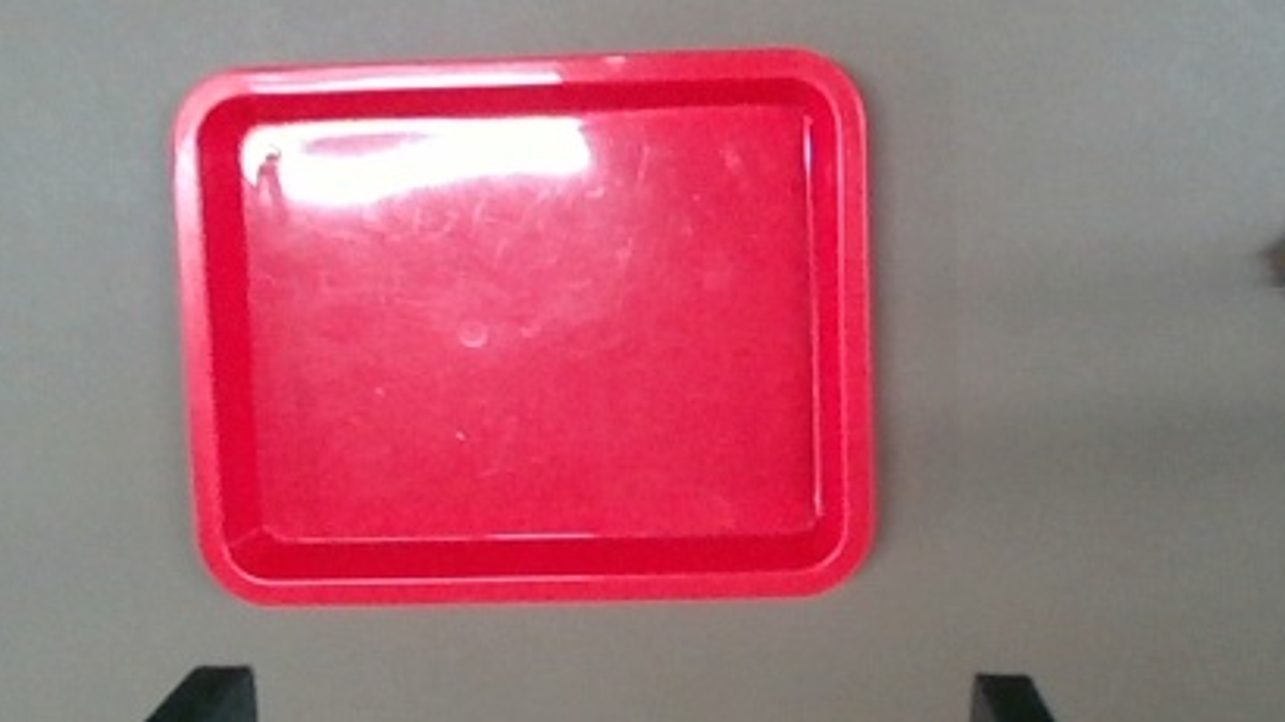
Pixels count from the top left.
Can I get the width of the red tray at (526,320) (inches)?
About 13.1 inches
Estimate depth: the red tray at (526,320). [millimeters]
About 612 millimeters
